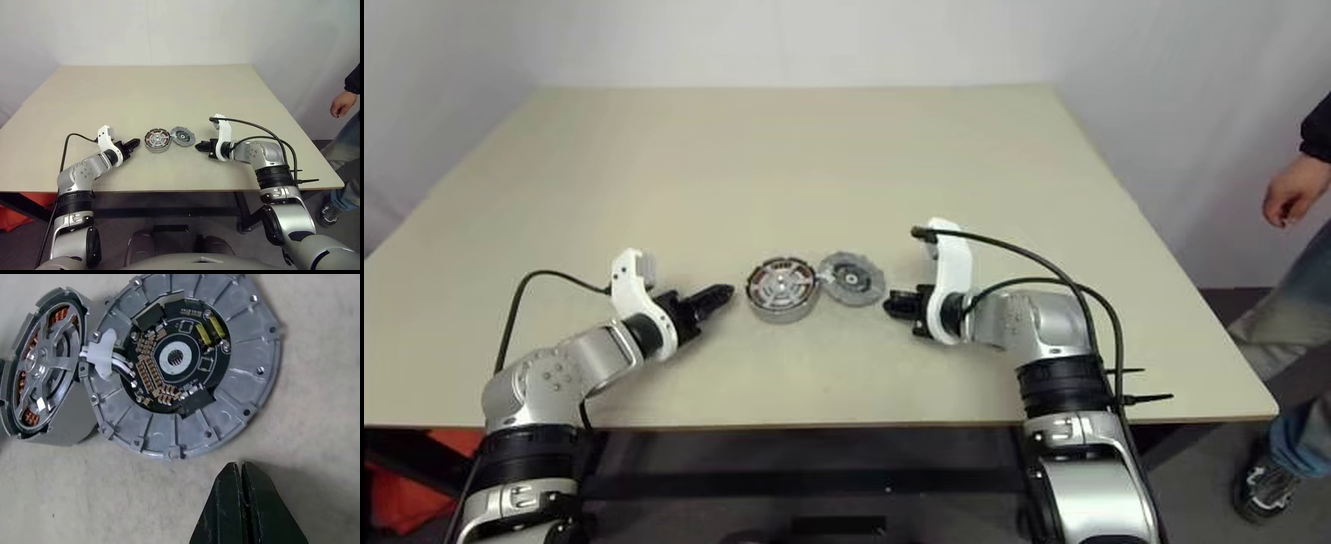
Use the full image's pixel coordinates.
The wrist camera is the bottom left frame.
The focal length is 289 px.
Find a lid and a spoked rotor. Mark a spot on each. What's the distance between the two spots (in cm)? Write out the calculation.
Lid: pixel (186, 356), depth ≈ 12.3 cm
Spoked rotor: pixel (43, 369), depth ≈ 15.8 cm
Gap in the image plane ≈ 8.2 cm
Depth gap = 15.8 - 12.3 = 3.5 cm
Distance = sqrt(gap in the image plane^2 + depth gap^2) = sqrt(8.2^2 + 3.5^2) = 8.9 cm
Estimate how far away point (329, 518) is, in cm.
9.1
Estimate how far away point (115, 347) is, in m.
0.130
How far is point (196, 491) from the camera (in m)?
0.117
